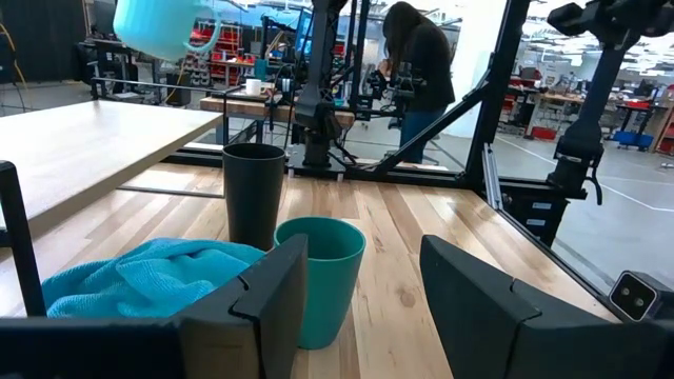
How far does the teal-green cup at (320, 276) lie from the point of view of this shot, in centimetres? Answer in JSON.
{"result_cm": 26.7}
